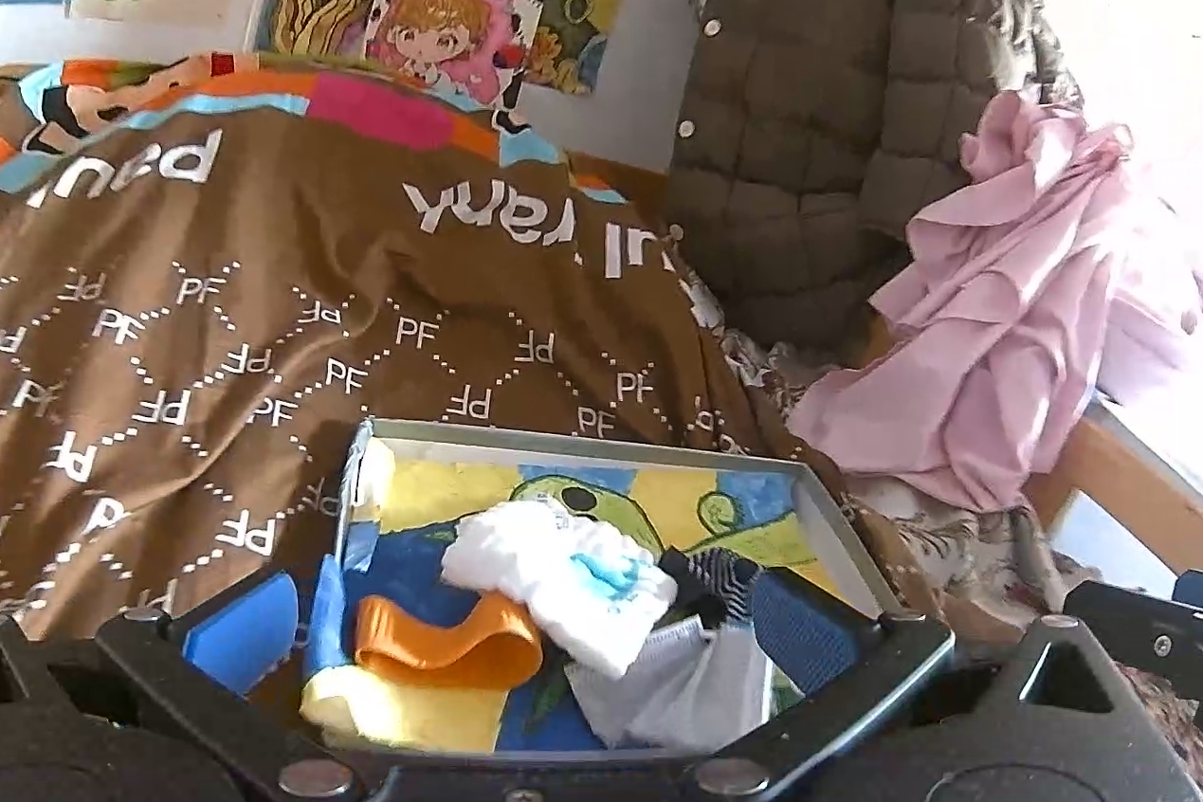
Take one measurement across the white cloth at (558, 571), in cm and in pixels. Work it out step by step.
Physical size ≈ 12.1 cm
Edge pixels: (468, 517), (651, 627)
Size in pixels = √((651 − 468)² + (627 − 517)²) = 214 px
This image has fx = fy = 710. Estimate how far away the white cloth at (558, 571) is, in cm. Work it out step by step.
Distance from the camera = focal length × physical size / size in pixels = 710 × 12.1 / 214 = 40.1 cm
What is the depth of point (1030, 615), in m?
0.39
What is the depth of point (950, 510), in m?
0.49
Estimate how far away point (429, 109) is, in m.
0.70
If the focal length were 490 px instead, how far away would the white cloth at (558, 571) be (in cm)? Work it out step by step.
Distance from the camera = focal length × physical size / size in pixels = 490 × 12.1 / 214 = 27.7 cm
